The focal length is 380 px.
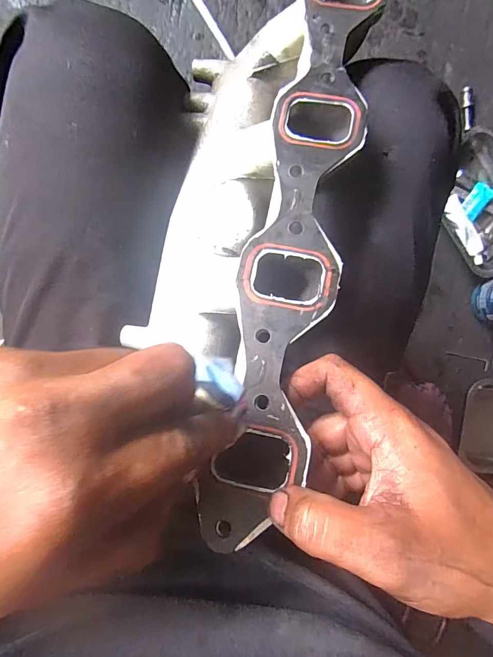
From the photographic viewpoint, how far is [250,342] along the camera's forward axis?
0.713 ft

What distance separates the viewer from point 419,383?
749 mm

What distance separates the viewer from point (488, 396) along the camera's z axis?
0.81m

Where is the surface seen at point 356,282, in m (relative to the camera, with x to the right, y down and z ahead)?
(0.086, -0.035, 0.291)

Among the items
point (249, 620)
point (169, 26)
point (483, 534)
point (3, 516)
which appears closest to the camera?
point (3, 516)

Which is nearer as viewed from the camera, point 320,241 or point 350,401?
point 350,401

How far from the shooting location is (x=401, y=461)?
181 mm

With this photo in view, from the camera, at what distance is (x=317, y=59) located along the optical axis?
253 millimetres

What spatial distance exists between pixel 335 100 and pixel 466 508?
246 millimetres

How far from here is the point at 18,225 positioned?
0.28 meters

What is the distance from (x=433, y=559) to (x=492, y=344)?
76.9 centimetres

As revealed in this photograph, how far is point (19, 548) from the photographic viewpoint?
0.10 meters

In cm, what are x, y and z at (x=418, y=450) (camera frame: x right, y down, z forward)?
(8.6, 6.1, 18.3)

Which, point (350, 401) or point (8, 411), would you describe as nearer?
point (8, 411)

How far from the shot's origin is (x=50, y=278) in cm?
28.2

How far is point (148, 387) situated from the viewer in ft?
0.45

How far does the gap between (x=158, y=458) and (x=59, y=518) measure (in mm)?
37

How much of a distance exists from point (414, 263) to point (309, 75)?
0.503ft

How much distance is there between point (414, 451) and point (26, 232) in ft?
0.95

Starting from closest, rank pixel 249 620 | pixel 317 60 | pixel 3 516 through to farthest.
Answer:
pixel 3 516 < pixel 249 620 < pixel 317 60

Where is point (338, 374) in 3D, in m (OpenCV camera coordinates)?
(0.051, 0.026, 0.208)

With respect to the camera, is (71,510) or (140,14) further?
(140,14)

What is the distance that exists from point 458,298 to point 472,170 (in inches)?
10.15
